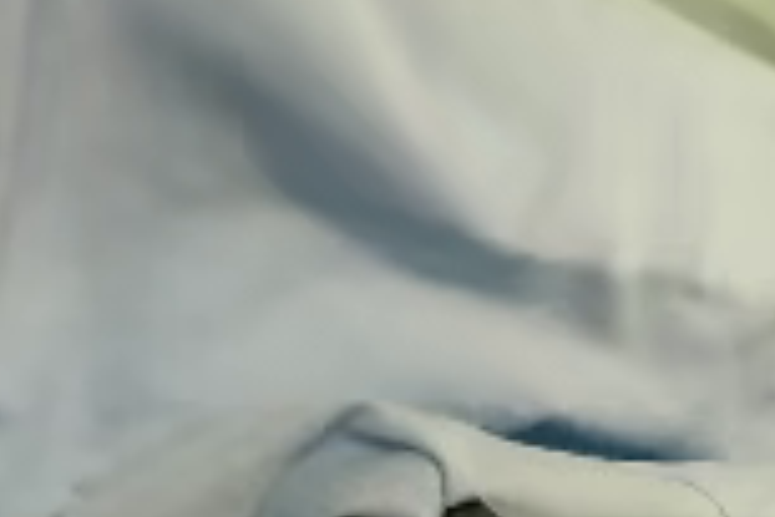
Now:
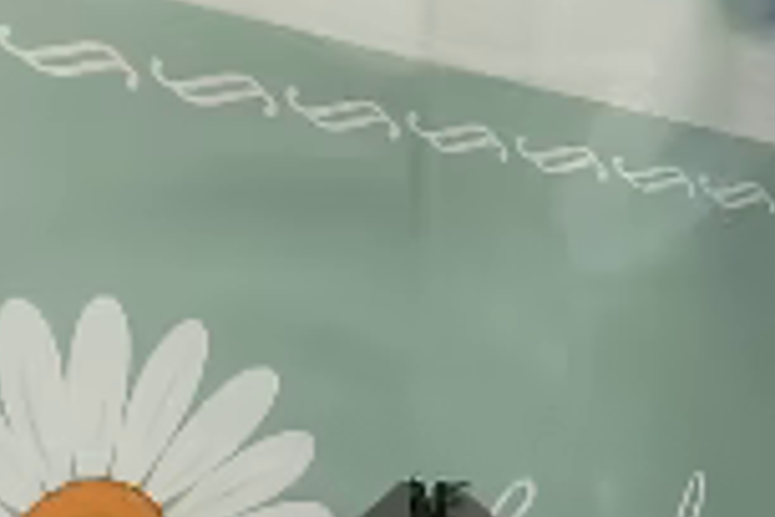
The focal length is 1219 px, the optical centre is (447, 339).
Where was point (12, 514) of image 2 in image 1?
out of view
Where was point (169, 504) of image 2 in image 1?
out of view
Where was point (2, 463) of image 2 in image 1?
out of view
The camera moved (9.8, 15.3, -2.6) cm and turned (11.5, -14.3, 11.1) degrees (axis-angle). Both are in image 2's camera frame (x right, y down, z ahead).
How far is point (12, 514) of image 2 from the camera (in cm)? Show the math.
Match in image 1: out of view, so can't triangulate
Depth ≈ 26.5 cm
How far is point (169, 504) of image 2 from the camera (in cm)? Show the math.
Match in image 1: out of view, so can't triangulate
Depth ≈ 28.4 cm
